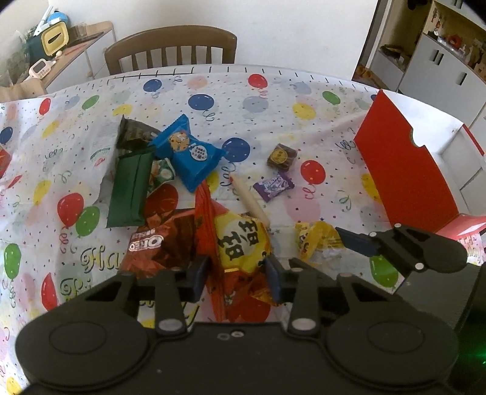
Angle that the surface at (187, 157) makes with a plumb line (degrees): 58
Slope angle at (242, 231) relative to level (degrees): 13
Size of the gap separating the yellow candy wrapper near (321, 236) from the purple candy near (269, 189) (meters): 0.045
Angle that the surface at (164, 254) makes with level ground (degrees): 36
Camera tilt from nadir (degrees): 33
